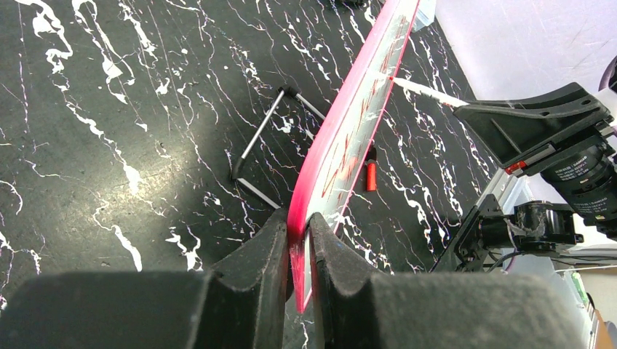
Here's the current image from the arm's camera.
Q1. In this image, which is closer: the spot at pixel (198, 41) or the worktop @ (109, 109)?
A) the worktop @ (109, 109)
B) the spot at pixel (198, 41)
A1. A)

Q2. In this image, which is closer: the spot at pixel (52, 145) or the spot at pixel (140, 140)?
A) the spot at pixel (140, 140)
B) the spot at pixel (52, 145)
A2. B)

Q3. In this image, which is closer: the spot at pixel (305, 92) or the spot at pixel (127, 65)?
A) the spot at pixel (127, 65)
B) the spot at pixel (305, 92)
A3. A)

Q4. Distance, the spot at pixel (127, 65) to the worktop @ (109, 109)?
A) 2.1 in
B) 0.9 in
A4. A)

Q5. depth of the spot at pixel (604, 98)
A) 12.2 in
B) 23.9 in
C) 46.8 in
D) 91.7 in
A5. A)

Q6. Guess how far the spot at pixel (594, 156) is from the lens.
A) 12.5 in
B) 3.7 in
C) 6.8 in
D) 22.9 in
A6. A)

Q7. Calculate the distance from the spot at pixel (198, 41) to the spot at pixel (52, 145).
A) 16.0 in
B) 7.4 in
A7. B)

